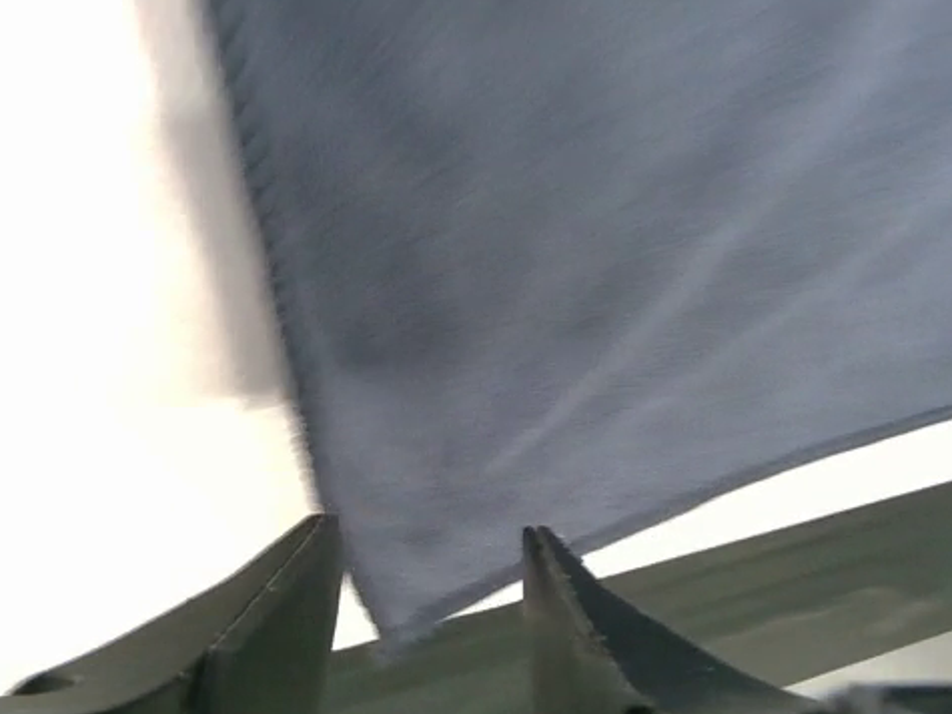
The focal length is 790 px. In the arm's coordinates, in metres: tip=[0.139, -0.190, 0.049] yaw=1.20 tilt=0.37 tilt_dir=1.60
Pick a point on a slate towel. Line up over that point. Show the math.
Slate towel: pixel (634, 237)
Where the gripper would land: (373, 405)
Error right in the image: about 0.061 m
Error up in the image: about 0.031 m
Image right, in the arm's axes = (cos(yaw), sin(yaw)) = (cos(1.20), sin(1.20)) = (0.362, 0.932)
Image up, in the arm's axes = (-sin(yaw), cos(yaw)) = (-0.932, 0.362)
Move = error right * image right + error up * image up = 0.061 * (0.362, 0.932) + 0.031 * (-0.932, 0.362) = (-0.007, 0.068) m
New position = tip + move = (0.139, -0.190) + (-0.007, 0.068) = (0.132, -0.122) m
Length of the move = sqrt((-0.007)^2 + 0.068^2) = 0.068 m
Lined up before the move (within 0.02 m)? 0.068 >= 0.02, so no
